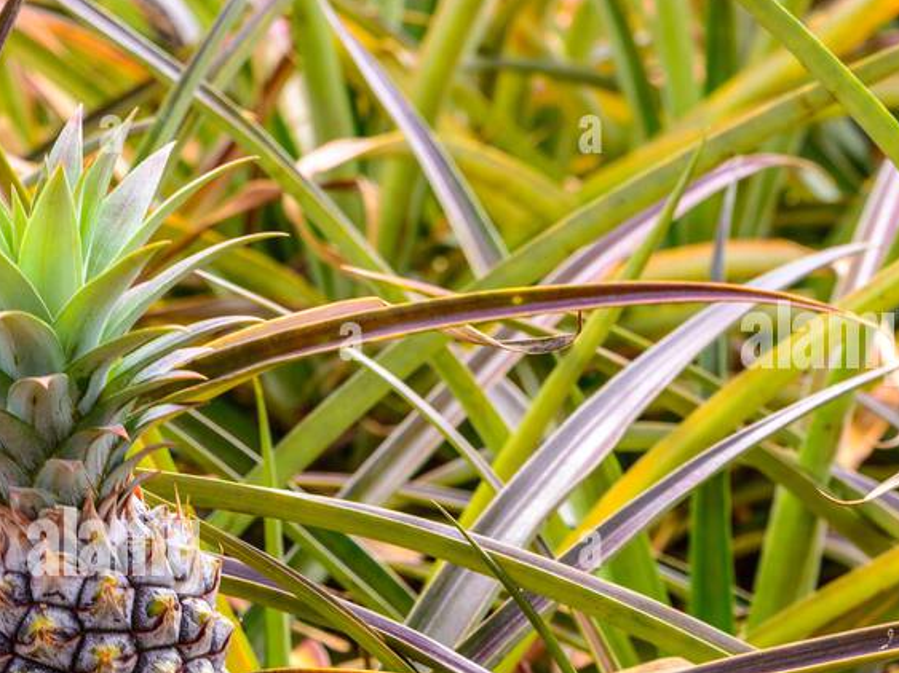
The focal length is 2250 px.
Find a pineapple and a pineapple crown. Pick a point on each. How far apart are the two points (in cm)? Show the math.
Pineapple: pixel (69, 531), depth ≈ 80.9 cm
Pineapple crown: pixel (50, 324), depth ≈ 80.5 cm
Offset across the image ≈ 7.4 cm
Depth offset = 80.9 - 80.5 = 0.4 cm
Total distance = √(offset across the image² + depth offset²) = √(7.4² + 0.4²) = 7.4 cm
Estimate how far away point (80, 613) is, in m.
0.797
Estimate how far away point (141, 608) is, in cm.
80.3
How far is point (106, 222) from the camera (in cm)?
83.8
